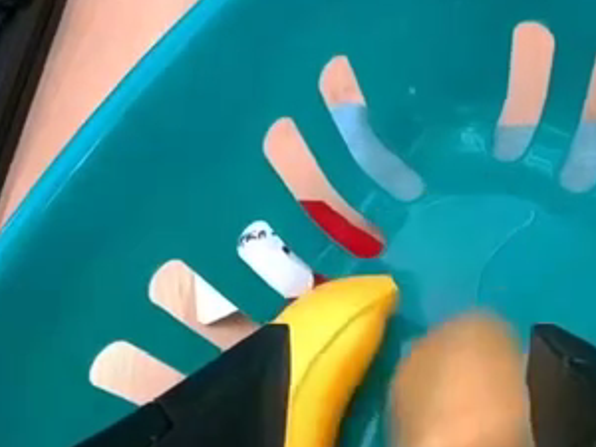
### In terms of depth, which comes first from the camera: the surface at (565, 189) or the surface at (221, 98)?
The nearer one is the surface at (221, 98).

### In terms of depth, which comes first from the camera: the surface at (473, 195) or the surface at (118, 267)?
The nearer one is the surface at (118, 267).

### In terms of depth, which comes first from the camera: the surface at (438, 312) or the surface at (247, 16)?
The nearer one is the surface at (247, 16).

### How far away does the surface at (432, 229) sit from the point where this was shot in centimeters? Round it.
Looks like 22 cm.

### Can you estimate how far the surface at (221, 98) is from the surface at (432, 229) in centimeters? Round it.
Around 9 cm.

